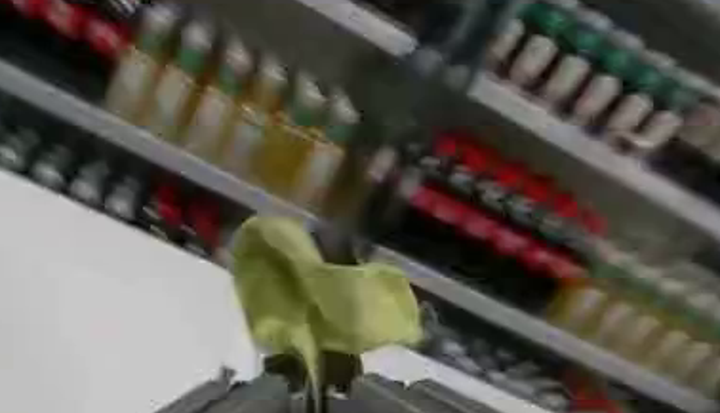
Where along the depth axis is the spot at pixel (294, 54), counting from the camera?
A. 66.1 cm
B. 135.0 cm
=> B
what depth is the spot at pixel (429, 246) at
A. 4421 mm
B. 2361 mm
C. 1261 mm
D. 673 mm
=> C
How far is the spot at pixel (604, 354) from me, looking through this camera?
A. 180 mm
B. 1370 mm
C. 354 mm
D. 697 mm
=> B
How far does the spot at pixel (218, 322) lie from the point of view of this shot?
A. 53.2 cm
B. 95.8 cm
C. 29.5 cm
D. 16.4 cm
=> A
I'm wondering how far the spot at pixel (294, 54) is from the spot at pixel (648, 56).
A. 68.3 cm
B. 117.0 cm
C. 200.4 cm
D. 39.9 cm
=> A
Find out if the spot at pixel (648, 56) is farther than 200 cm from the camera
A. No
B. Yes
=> A
